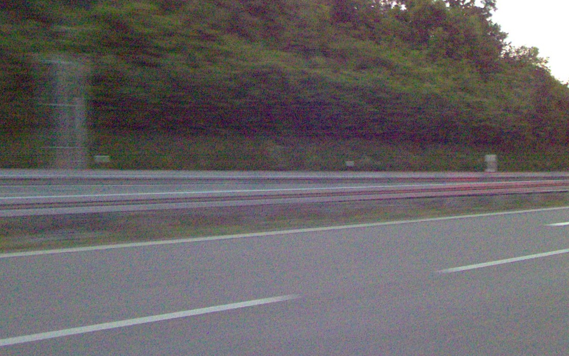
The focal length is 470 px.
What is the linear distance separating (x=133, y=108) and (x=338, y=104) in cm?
1139

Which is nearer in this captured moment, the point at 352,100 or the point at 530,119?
the point at 352,100

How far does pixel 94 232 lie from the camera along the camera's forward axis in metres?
9.68

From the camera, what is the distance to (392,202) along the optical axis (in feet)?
43.3

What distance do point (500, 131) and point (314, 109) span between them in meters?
16.7

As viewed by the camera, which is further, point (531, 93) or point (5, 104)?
point (531, 93)

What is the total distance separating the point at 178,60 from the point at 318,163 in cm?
866

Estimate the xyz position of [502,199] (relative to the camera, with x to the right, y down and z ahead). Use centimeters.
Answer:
(729, 71, 1505)

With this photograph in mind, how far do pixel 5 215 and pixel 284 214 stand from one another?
5.57 metres

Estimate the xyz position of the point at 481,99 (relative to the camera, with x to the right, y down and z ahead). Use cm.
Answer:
(1492, -570, 3392)

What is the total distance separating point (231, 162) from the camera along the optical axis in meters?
22.8

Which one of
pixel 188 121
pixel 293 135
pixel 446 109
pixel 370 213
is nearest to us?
pixel 370 213

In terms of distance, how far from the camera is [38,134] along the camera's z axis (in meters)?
21.0

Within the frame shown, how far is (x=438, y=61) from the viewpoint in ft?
127

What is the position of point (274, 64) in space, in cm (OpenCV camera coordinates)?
(-49, -593, 2526)

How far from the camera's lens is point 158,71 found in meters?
22.9

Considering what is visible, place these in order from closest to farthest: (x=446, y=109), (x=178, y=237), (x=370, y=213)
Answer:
(x=178, y=237) < (x=370, y=213) < (x=446, y=109)

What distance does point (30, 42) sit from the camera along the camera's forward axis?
22.3 meters

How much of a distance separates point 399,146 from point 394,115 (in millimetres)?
1932

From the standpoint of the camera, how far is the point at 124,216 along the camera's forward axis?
10063 millimetres

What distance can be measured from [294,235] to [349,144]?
19166 millimetres

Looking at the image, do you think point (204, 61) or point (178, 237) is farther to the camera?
point (204, 61)

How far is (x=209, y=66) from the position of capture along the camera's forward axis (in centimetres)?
2481
